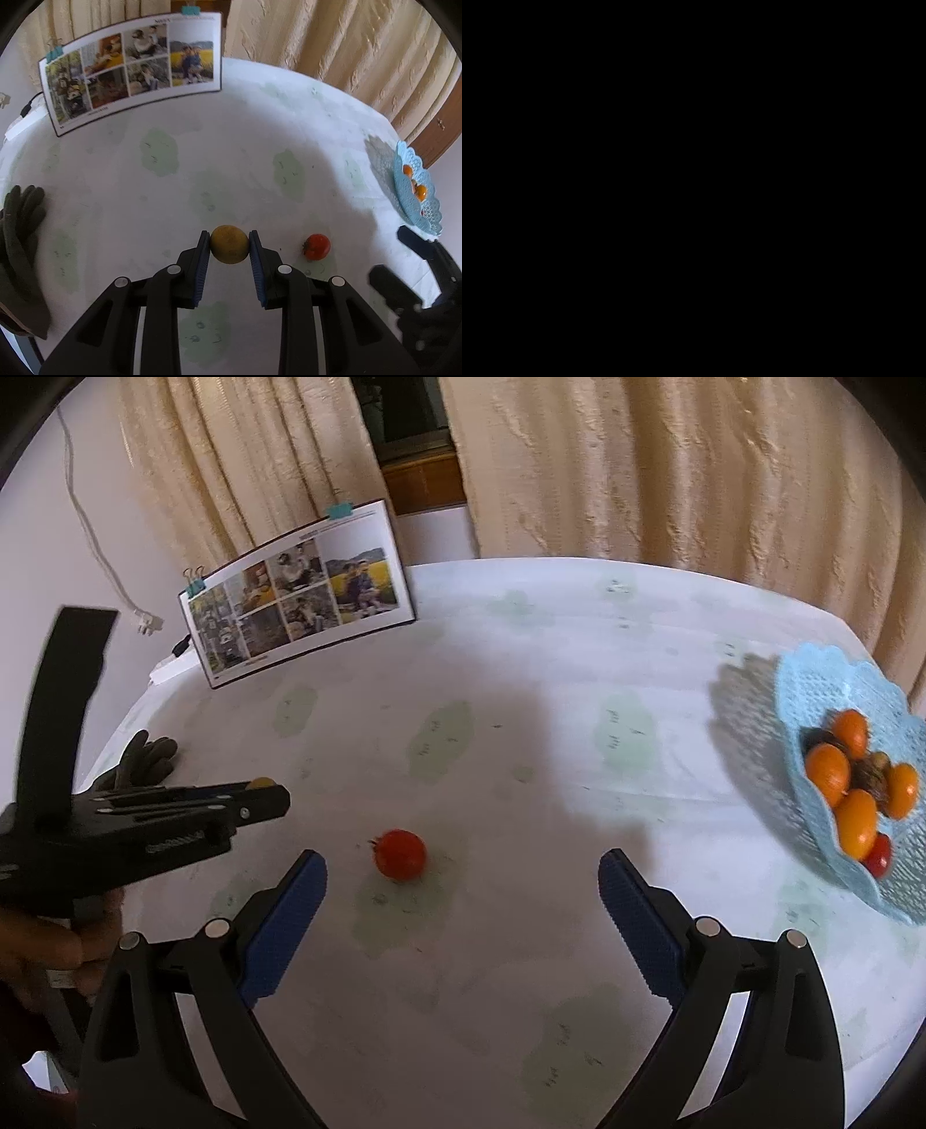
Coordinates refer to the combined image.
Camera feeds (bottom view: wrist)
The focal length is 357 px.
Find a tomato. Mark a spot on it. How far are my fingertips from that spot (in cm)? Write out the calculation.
Where the fingertips would meet: pixel (461, 855), depth ≈ 12.9 cm
Tomato: pixel (401, 855), depth ≈ 16.8 cm
Ahead = object depth − fingertip depth = 16.8 − 12.9 = 3.9 cm
Right of the fingertips ≈ -2.9 cm
Down from the fingertips ≈ 1.1 cm
Straight-line distance = √(ahead² + right² + down²) = √(3.9² + (-2.9)² + 1.1²) = 5.0 cm
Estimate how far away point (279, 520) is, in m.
0.544
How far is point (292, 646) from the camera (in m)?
0.367
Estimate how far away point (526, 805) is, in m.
0.193
